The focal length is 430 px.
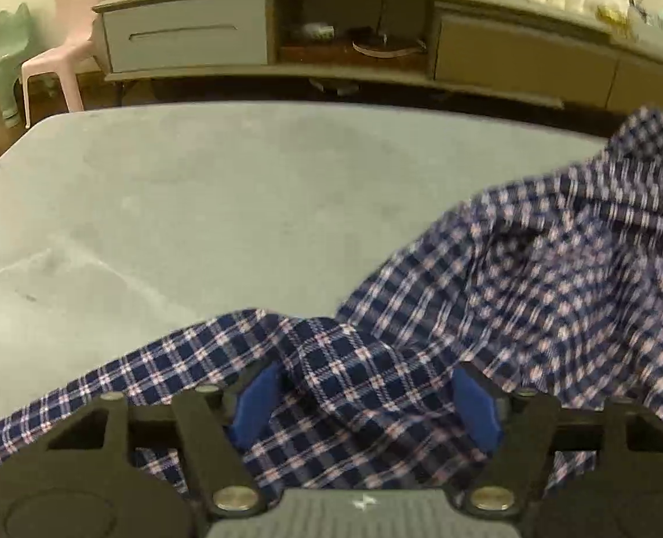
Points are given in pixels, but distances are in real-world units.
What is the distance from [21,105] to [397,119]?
1944 mm

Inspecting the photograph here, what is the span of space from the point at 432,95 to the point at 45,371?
135.4cm

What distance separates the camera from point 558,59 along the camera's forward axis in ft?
3.39

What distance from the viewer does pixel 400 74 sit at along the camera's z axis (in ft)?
3.87

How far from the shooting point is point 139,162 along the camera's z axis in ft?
1.01

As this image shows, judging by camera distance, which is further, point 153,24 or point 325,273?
point 153,24

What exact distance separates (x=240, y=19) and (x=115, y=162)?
1049mm

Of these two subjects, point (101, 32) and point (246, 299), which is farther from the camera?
point (101, 32)

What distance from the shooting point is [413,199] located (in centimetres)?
27.3

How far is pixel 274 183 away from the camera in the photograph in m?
0.28

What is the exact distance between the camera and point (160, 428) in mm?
85

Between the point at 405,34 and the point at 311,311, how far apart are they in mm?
1335

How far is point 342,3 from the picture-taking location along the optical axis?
122.8 cm

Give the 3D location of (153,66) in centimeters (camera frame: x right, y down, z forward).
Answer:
(-60.3, -67.0, 125.4)

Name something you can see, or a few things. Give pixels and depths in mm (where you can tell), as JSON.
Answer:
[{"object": "green chair", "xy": [1, 69]}, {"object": "grey bed", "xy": [178, 202], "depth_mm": 271}, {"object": "long TV cabinet", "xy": [421, 35]}, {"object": "pink chair", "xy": [68, 46], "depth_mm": 1328}, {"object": "plaid shirt", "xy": [583, 295]}]

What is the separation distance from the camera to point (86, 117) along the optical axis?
37.7 centimetres

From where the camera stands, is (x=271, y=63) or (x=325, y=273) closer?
(x=325, y=273)

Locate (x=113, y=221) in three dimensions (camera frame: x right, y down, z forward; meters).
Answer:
(-0.144, -0.031, 0.259)
